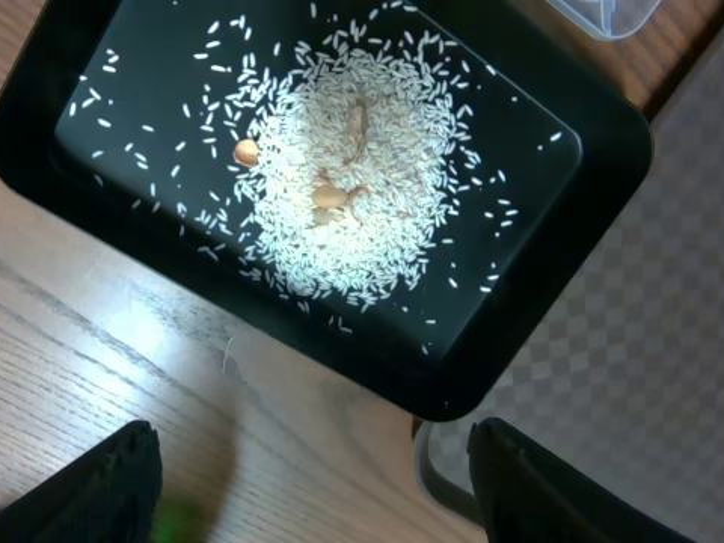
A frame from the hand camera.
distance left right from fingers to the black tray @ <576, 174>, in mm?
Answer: 151 mm to the right
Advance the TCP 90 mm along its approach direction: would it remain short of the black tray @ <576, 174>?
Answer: Yes
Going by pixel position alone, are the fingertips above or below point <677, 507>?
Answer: Above
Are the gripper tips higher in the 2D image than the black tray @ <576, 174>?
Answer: No
